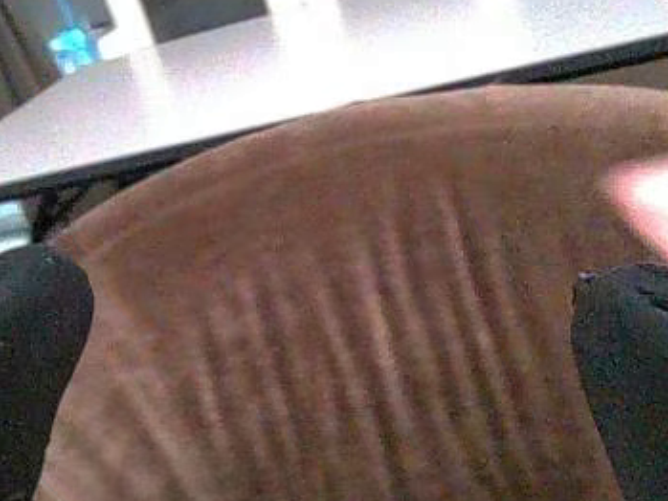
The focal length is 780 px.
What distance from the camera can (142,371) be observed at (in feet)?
2.096

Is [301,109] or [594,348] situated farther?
[301,109]

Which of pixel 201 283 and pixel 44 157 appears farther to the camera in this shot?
pixel 44 157

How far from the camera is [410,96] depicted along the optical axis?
746mm

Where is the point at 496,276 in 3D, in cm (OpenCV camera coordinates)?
(12.5, 2.0, 61.5)

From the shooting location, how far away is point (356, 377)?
641mm

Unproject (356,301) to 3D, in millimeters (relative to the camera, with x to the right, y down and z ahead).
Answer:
(18, 41, 640)

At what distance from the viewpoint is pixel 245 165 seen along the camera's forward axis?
686mm

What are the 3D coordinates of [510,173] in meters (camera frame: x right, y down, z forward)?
(0.136, -0.060, 0.620)

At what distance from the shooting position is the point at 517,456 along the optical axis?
2.069ft

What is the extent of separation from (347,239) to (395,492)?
21.2cm

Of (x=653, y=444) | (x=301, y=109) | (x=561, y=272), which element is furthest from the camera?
(x=301, y=109)

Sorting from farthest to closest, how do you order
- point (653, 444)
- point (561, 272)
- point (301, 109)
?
1. point (301, 109)
2. point (561, 272)
3. point (653, 444)

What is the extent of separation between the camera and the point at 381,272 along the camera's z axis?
2.093 feet

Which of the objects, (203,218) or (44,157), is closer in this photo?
(203,218)

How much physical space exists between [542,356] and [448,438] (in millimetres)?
101

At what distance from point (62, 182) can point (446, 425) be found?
491mm

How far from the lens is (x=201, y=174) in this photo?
69.4 cm

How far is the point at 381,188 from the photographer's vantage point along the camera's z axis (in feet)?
2.124

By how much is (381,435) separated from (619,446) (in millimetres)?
564

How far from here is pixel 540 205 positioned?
1.991 feet

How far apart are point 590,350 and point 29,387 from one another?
6.8 cm
